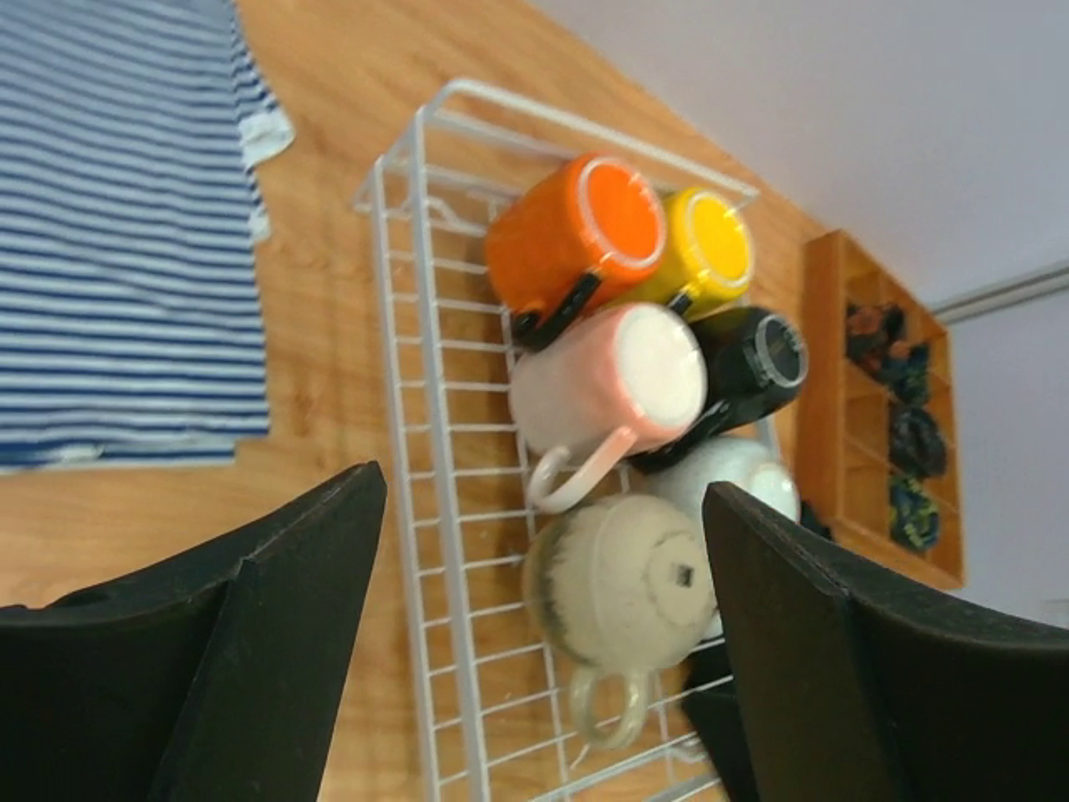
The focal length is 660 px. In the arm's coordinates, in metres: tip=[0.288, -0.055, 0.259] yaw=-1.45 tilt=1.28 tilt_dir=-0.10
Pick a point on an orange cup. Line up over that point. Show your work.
Orange cup: pixel (585, 234)
Spot straight below the gripper: (269, 561)
Gap right in the picture ≈ 0.111 m
Gap up in the picture ≈ 0.177 m
Picture right, in the arm's axes = (cos(yaw), sin(yaw)) = (cos(-1.45), sin(-1.45)) = (0.121, -0.993)
Picture up, in the arm's axes = (-sin(yaw), cos(yaw)) = (0.993, 0.121)
Move = gap right × picture right + gap up × picture up = 0.111 × (0.121, -0.993) + 0.177 × (0.993, 0.121) = (0.189, -0.089) m
New position = tip + move = (0.288, -0.055) + (0.189, -0.089) = (0.477, -0.144) m
Distance to move = √(0.189² + (-0.089)²) = 0.209 m
Lined up before the move (within 0.02 m)? 0.209 ≥ 0.02, so no
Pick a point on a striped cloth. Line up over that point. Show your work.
Striped cloth: pixel (139, 109)
Spot straight below the gripper: (269, 561)
Gap right in the picture ≈ -0.106 m
Gap up in the picture ≈ 0.229 m
Picture right, in the arm's axes = (cos(yaw), sin(yaw)) = (cos(-1.45), sin(-1.45)) = (0.121, -0.993)
Picture up, in the arm's axes = (-sin(yaw), cos(yaw)) = (0.993, 0.121)
Move = gap right × picture right + gap up × picture up = -0.106 × (0.121, -0.993) + 0.229 × (0.993, 0.121) = (0.215, 0.133) m
New position = tip + move = (0.288, -0.055) + (0.215, 0.133) = (0.503, 0.078) m
Distance to move = √(0.215² + 0.133²) = 0.253 m
Lined up before the move (within 0.02 m)? 0.253 ≥ 0.02, so no
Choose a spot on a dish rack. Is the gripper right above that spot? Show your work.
Dish rack: pixel (498, 739)
Spot straight below the gripper: (269, 561)
Gap right in the picture ≈ 0.154 m
Gap up in the picture ≈ -0.096 m
Picture right, in the arm's axes = (cos(yaw), sin(yaw)) = (cos(-1.45), sin(-1.45)) = (0.121, -0.993)
Picture up, in the arm's axes = (-sin(yaw), cos(yaw)) = (0.993, 0.121)
Move = gap right × picture right + gap up × picture up = 0.154 × (0.121, -0.993) + (-0.096) × (0.993, 0.121) = (-0.077, -0.165) m
New position = tip + move = (0.288, -0.055) + (-0.077, -0.165) = (0.211, -0.220) m
Distance to move = √((-0.077)² + (-0.165)²) = 0.182 m
Lined up (within 0.02 m)? 0.182 ≥ 0.02, so no
